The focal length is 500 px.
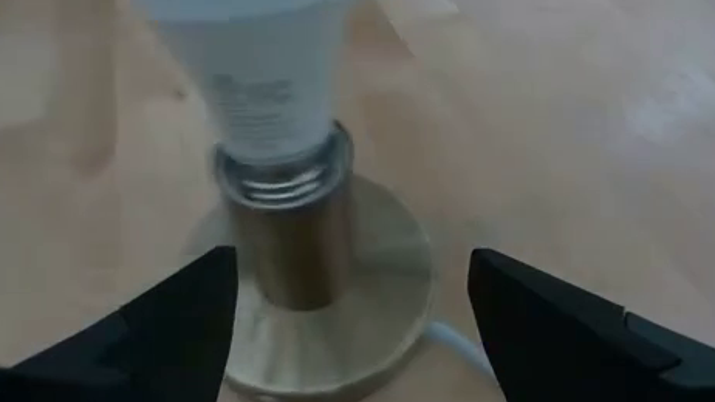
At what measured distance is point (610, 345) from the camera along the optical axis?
0.228 feet

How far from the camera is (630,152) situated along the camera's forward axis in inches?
9.57

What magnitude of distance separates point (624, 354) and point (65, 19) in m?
0.391

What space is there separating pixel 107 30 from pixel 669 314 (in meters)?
0.350

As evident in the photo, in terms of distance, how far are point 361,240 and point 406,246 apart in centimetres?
1.8

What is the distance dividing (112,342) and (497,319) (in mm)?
68

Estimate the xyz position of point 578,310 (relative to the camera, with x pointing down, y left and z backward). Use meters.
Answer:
(0.016, -0.033, -0.079)

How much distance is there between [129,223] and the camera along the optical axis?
22.8cm

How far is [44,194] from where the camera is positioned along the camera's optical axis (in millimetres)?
239

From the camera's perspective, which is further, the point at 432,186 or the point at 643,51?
the point at 643,51

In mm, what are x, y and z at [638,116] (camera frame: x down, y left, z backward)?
(-41, -135, -256)

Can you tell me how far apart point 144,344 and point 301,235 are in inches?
3.65

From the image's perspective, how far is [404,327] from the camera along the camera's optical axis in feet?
0.622

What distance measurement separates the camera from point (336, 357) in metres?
0.182

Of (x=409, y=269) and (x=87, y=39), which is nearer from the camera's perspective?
(x=409, y=269)

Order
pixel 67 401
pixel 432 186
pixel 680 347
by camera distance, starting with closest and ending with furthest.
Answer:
1. pixel 67 401
2. pixel 680 347
3. pixel 432 186

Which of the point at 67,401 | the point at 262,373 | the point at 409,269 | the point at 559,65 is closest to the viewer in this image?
the point at 67,401

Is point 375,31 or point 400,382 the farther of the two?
point 375,31

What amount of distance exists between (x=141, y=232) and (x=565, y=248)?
18.3cm

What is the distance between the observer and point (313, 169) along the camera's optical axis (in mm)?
143

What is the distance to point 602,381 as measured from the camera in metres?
0.071

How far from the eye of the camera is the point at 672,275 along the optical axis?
20.5 centimetres

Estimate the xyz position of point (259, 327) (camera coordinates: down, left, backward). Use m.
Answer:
(0.048, 0.038, -0.192)
